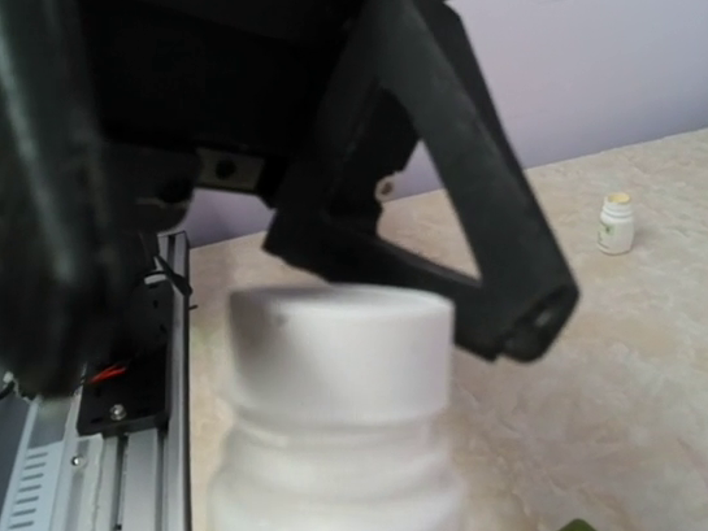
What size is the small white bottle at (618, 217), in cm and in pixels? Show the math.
Real size ≈ 5.3 cm
Edges: (614, 253), (621, 192)
Apparent size = √((621 - 614)² + (253 - 192)²) = 61 px
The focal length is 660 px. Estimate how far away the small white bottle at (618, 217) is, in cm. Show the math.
Depth = focal length × real size / apparent size = 660 × 5.3 / 61 = 57.3 cm
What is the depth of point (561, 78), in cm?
74.6
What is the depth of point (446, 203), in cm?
69.0
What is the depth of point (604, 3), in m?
0.714
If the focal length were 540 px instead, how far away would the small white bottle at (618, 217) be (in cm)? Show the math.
Depth = focal length × real size / apparent size = 540 × 5.3 / 61 = 46.9 cm
